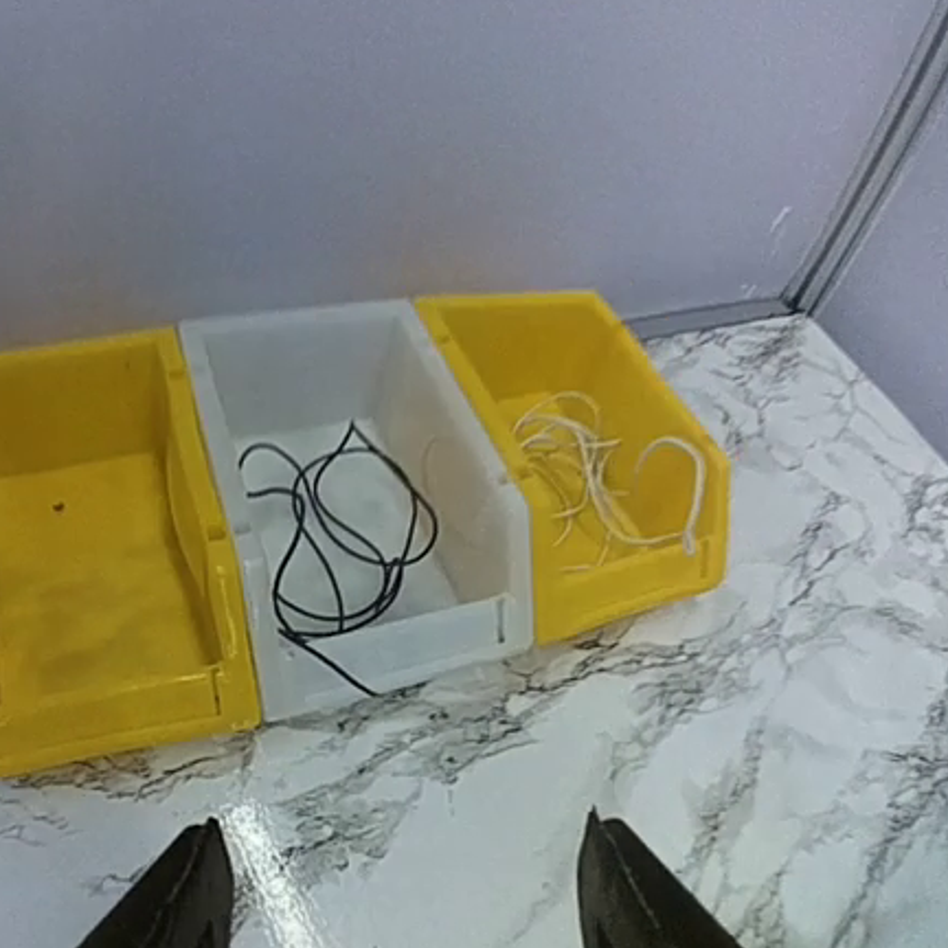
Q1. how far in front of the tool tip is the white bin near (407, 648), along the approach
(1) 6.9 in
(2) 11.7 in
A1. (1)

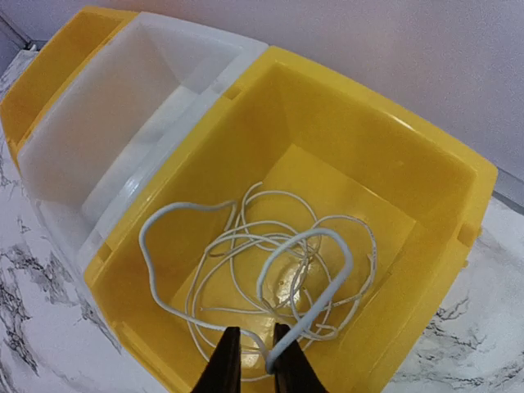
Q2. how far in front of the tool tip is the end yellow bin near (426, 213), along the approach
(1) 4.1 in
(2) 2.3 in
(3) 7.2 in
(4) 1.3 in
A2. (2)

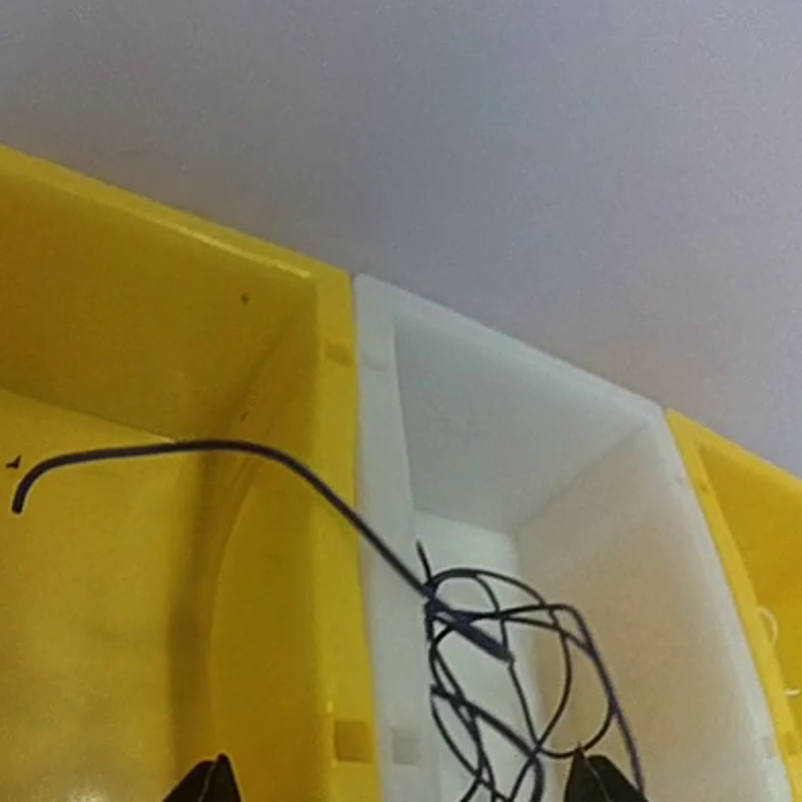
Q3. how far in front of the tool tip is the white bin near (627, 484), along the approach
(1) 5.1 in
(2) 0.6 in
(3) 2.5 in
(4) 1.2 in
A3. (1)

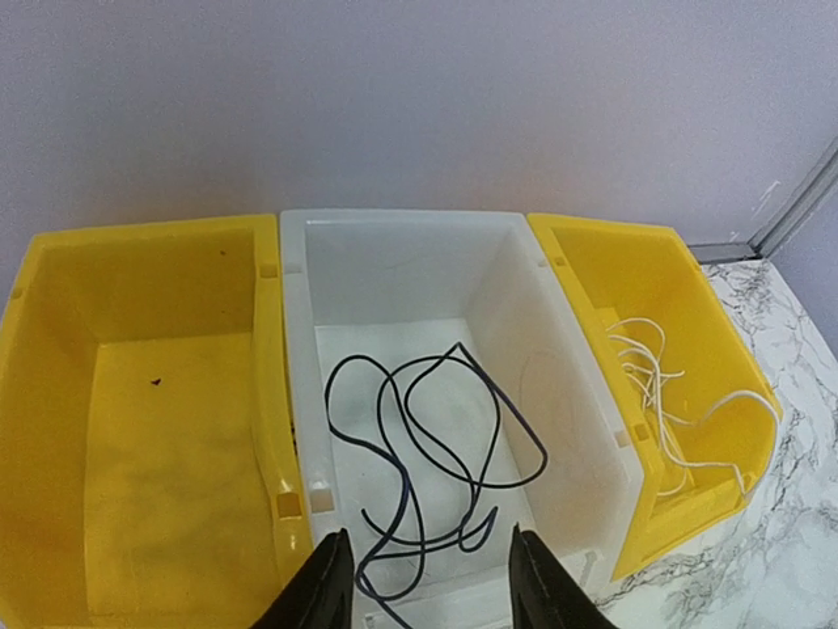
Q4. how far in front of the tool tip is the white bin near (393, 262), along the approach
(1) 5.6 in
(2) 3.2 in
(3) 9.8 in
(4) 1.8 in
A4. (1)

